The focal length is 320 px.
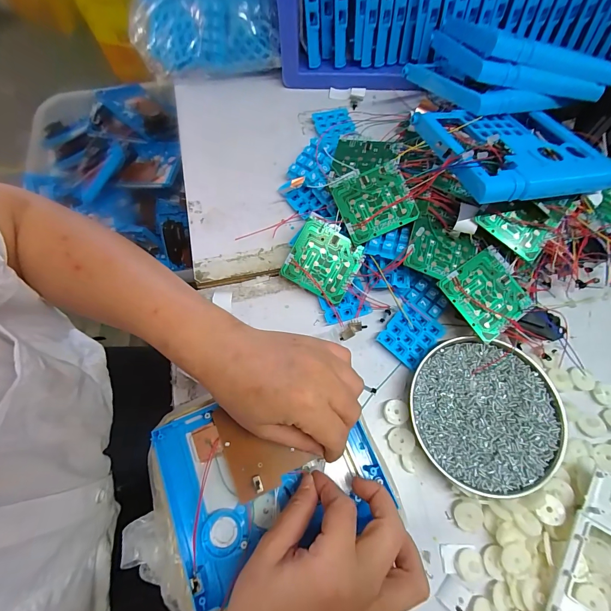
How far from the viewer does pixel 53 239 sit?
10.20 inches

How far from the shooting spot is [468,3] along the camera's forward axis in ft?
1.293

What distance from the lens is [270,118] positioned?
18.18 inches

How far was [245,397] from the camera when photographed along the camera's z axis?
0.723 ft

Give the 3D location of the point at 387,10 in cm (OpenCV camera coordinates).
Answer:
(10.3, -37.0, 40.5)

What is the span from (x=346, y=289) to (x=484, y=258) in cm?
14.1

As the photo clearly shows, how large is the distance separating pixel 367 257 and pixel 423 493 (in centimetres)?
23.1

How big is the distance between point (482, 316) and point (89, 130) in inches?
36.61

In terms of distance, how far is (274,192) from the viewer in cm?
40.0

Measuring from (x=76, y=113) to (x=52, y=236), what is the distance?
2.547 ft

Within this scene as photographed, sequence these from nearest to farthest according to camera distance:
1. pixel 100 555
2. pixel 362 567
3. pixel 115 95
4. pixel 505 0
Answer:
pixel 362 567 → pixel 100 555 → pixel 505 0 → pixel 115 95

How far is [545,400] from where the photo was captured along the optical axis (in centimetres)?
30.1

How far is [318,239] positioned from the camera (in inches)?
13.57

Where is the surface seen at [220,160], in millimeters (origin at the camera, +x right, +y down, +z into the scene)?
(-116, -200, 445)

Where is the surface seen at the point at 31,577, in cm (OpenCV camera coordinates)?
(-17.8, 17.7, 21.1)

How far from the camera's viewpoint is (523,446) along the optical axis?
0.289 metres

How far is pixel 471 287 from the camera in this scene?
316 millimetres

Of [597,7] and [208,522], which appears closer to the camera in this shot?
[208,522]

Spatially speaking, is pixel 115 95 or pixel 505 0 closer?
pixel 505 0

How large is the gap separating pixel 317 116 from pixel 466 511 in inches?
19.07

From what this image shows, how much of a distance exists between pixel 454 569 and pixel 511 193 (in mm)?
323

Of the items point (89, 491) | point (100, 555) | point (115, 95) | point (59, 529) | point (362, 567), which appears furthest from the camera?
point (115, 95)

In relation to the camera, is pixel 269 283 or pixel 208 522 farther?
pixel 269 283
